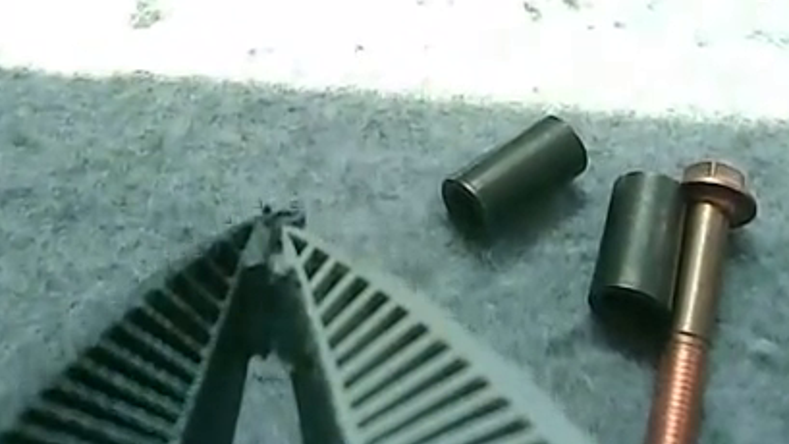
Q: How wide is the loose sleeve near x=516, y=176 from the gripper's point of view? I need it in meters. Format: JSON
A: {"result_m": 0.016}
Q: What size is the loose sleeve near x=516, y=176 along its longest edge? I need it in meters. Format: JSON
A: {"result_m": 0.037}
Q: Kindly provide the distance between the bolt near x=695, y=304 and the loose sleeve near x=516, y=176. I need it in meters. Format: JSON
A: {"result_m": 0.048}
Q: Along the viewing direction, how far away is the bolt near x=695, y=304? I need it in meters. Format: JSON
A: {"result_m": 0.197}
